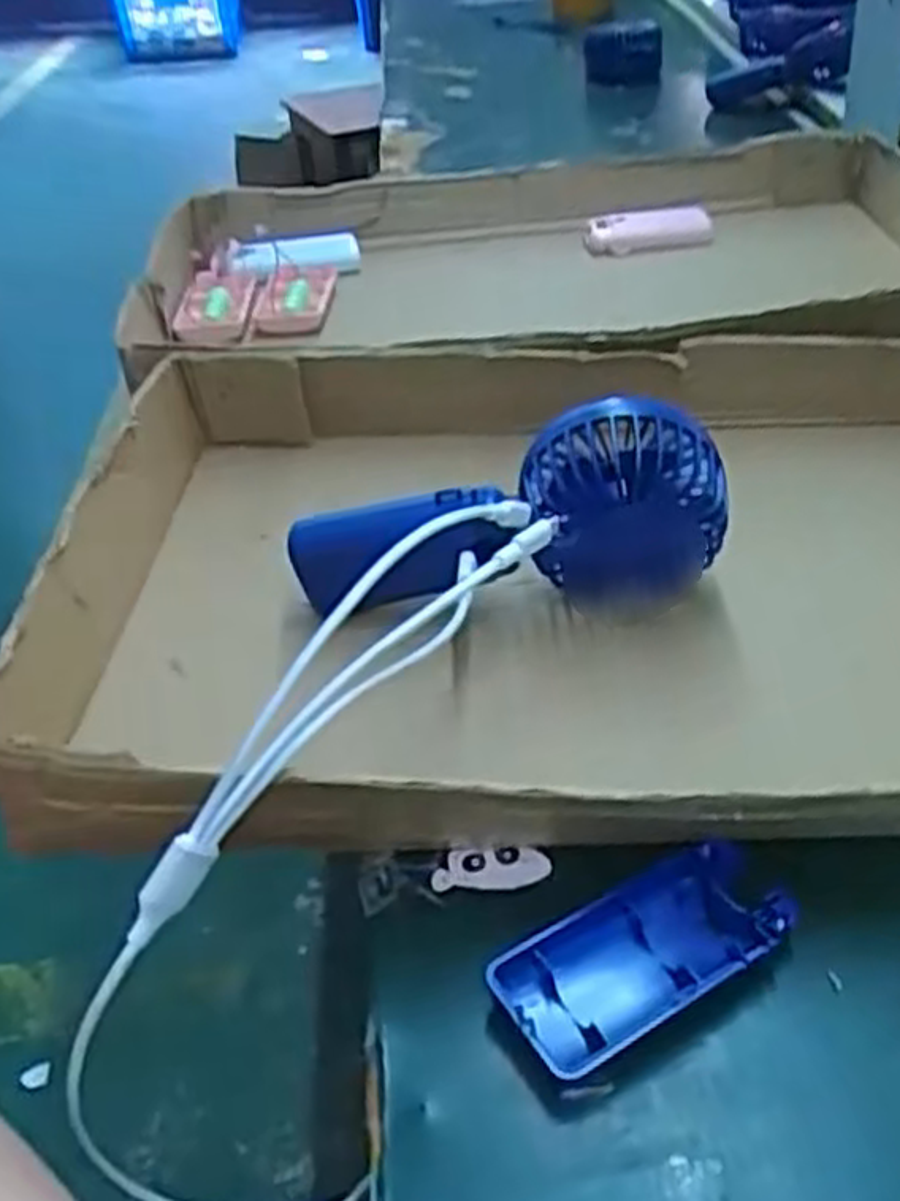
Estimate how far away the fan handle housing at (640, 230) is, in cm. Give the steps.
Endpoints: (583, 240), (713, 225)
Physical size ≈ 10.0 cm
Size in pixels = √((713 - 583)² + (240 - 225)²) = 131 px
Focal length ≈ 1110 px
Depth = focal length · physical size / size in pixels = 1110 · 10.0 / 131 = 84.7 cm
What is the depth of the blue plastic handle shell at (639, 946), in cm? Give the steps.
Endpoints: (535, 1055), (780, 891)
Physical size ≈ 9.3 cm
Size in pixels = √((780 - 535)² + (1055 - 891)²) = 295 px
Depth = focal length · physical size / size in pixels = 1110 · 9.3 / 295 = 35.0 cm
